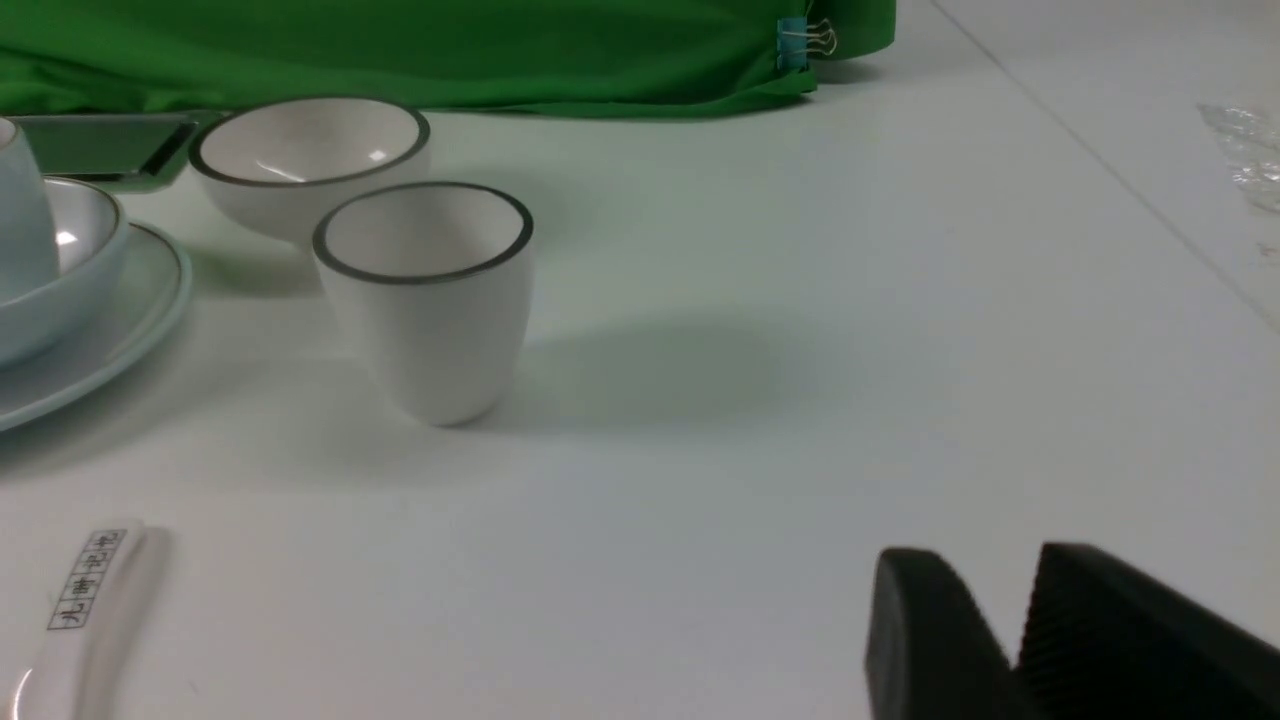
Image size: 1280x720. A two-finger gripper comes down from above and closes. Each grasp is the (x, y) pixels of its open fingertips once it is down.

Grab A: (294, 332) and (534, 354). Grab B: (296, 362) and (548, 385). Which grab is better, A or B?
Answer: A

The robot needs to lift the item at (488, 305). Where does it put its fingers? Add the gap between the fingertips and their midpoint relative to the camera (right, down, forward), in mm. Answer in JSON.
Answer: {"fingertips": [[311, 309], [550, 282]], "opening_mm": 90, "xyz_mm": [-86, -31, 350]}

